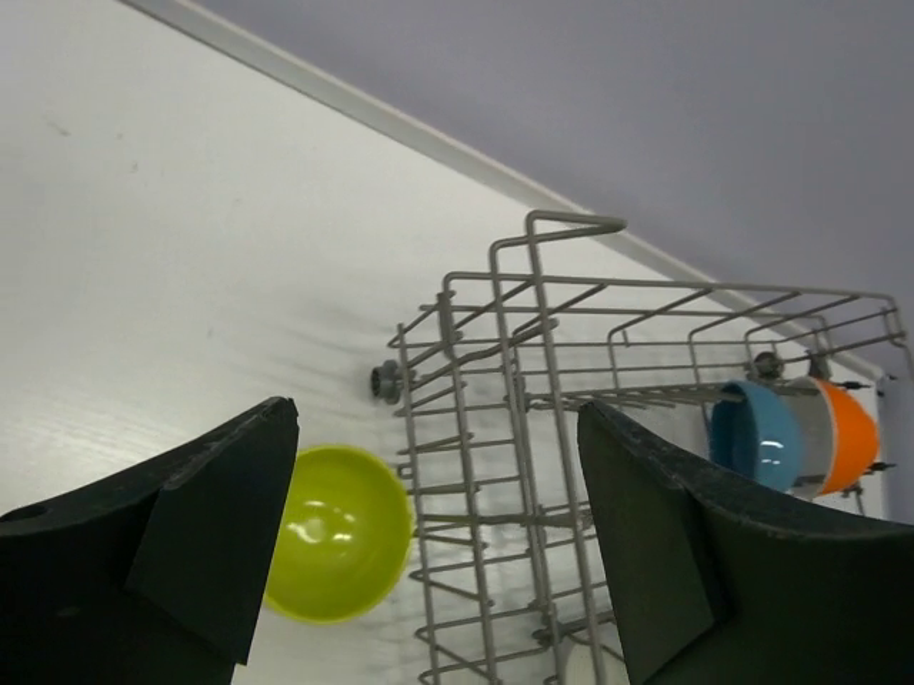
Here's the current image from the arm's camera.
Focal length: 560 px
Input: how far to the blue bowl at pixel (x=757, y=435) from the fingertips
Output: roughly 37.6 cm
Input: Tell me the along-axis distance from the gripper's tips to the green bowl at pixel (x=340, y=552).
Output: roughly 5.2 cm
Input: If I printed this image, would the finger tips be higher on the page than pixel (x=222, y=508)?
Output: yes
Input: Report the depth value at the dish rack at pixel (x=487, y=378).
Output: roughly 48.4 cm
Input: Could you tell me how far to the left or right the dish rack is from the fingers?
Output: right by 2.9 cm
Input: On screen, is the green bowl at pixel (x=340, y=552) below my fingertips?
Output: yes
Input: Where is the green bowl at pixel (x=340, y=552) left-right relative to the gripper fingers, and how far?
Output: left by 7.7 cm
